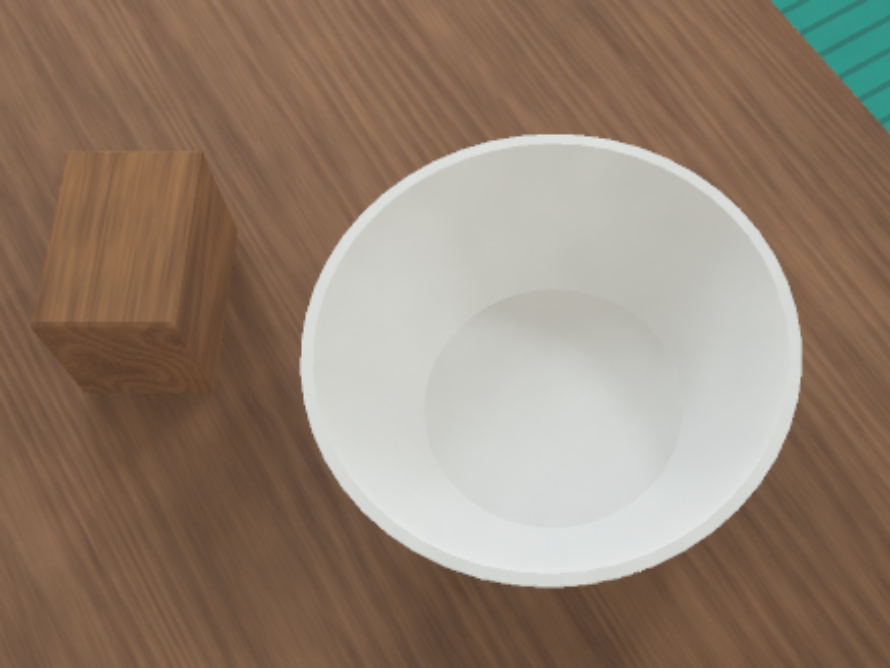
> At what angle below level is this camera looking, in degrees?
63°
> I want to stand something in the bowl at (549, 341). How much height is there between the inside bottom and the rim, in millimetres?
54 millimeters
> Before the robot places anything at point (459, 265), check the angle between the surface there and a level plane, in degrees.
53°
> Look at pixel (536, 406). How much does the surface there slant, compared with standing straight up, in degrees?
90°
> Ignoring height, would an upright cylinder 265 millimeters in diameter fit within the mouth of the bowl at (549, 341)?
no
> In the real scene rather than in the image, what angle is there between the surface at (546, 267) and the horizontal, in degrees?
49°
